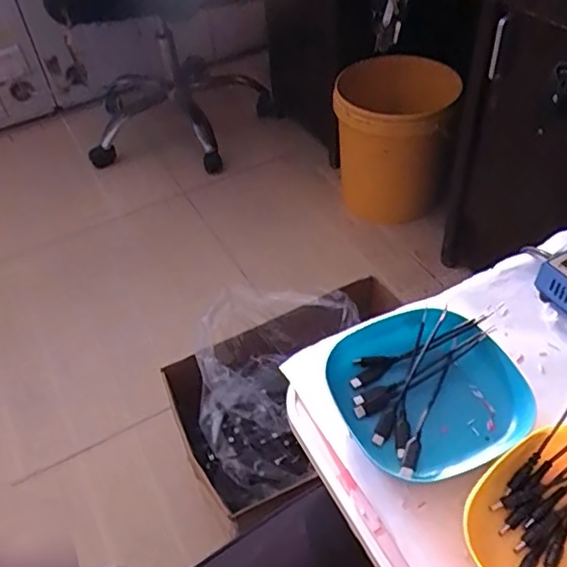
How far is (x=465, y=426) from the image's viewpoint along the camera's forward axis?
1.458 feet

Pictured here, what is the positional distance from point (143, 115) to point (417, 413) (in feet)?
4.460

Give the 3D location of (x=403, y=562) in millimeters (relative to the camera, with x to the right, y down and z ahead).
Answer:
(80, 186, 388)

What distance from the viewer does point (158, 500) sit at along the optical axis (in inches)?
40.19

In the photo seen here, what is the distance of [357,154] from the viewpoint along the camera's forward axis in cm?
135.7

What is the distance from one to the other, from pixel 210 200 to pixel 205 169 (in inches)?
3.47

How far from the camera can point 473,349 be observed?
47.4 centimetres

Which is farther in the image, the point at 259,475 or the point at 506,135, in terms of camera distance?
the point at 506,135

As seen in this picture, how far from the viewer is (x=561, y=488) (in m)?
0.398

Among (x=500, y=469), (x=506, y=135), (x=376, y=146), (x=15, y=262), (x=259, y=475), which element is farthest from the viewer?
(x=15, y=262)

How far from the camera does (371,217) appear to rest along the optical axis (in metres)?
1.441

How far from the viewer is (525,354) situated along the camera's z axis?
0.490 metres

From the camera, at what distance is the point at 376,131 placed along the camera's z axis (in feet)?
4.083

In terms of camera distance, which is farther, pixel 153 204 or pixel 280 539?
pixel 153 204

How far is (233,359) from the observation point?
0.808 meters

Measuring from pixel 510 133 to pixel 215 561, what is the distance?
0.829 meters

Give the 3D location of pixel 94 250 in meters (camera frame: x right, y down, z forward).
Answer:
(-0.488, -0.085, 1.500)

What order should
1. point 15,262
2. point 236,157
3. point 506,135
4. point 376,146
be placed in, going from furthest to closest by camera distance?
point 236,157 > point 15,262 > point 376,146 > point 506,135

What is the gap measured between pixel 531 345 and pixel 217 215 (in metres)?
1.148

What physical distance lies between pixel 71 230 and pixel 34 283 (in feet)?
0.542

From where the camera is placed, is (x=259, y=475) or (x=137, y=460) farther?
(x=137, y=460)

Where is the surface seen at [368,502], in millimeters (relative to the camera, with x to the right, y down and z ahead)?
(60, 156, 413)

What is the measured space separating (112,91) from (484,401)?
1696mm
